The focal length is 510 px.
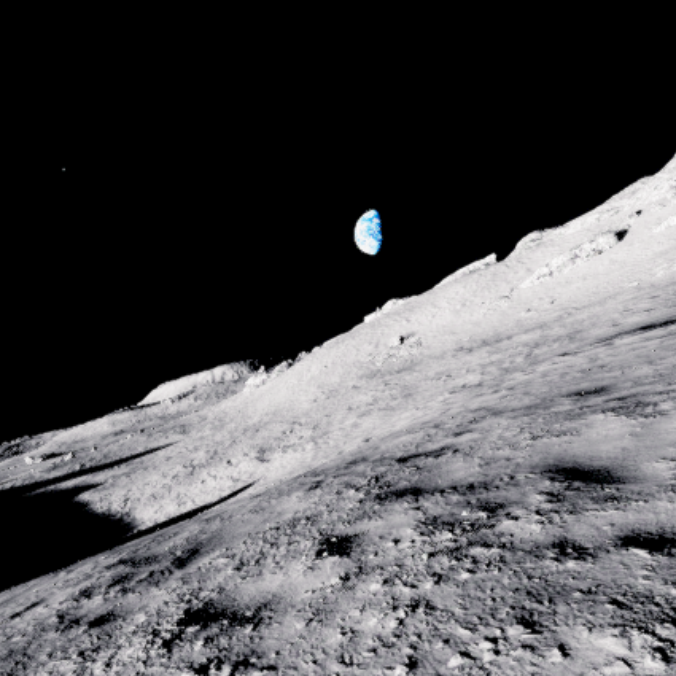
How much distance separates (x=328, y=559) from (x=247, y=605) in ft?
2.09

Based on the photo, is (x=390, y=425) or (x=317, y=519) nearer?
(x=317, y=519)

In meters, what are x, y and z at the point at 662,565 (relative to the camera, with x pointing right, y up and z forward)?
(1.41, -0.99, 2.07)

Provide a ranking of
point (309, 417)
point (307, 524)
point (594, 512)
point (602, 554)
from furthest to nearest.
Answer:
point (309, 417) > point (307, 524) > point (594, 512) > point (602, 554)

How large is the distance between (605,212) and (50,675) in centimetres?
7890

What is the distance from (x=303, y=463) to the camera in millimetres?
31137

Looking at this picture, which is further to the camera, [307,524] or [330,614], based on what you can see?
[307,524]

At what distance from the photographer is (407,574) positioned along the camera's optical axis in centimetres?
286

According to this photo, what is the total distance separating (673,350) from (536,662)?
9.01m

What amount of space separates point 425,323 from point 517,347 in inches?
1330

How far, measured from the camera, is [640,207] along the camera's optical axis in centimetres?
6222

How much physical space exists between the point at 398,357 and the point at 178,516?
35.8m

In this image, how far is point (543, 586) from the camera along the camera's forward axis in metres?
2.23

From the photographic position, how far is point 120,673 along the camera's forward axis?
292 centimetres

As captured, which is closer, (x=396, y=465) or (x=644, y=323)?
(x=396, y=465)

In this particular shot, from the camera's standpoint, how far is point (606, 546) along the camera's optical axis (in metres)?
2.40

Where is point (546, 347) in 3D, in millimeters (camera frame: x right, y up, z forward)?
(12484, -653, 29465)

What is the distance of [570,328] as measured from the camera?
118 ft

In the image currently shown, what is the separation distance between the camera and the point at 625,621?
1778mm

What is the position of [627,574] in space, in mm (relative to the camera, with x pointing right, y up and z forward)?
(1267, -1041, 2084)

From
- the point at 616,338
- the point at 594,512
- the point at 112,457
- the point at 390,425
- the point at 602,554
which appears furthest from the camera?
the point at 112,457

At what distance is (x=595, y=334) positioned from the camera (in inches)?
1012

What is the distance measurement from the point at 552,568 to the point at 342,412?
42.5 meters
